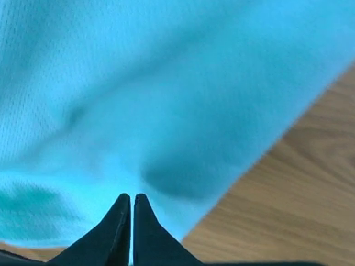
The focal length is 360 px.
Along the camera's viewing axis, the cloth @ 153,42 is 3.9 in out.
